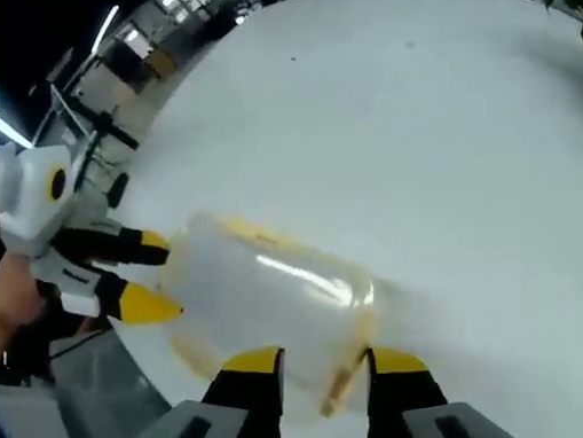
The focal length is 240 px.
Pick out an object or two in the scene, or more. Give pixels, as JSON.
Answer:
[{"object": "yellow latch", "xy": [341, 382]}]

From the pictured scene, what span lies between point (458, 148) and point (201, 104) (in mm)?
516

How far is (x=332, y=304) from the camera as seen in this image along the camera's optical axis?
0.194 metres

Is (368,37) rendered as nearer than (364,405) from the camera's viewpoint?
No

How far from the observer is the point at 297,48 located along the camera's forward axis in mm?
409

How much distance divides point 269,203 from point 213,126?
0.238m

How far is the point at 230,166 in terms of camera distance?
0.329m

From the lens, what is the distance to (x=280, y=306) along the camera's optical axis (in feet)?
0.707

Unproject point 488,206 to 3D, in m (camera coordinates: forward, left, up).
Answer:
(0.158, -0.168, 0.013)

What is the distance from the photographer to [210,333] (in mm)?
240

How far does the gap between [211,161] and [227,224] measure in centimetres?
13.1

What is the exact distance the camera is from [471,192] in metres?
0.171

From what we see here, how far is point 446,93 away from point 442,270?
0.695ft

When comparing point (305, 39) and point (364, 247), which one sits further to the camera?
point (305, 39)

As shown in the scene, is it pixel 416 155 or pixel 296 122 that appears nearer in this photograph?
pixel 416 155

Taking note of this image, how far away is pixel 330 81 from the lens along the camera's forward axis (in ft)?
1.021

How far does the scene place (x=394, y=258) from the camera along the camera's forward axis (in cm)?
18.4

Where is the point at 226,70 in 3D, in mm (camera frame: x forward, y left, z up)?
(522, 177, 379)
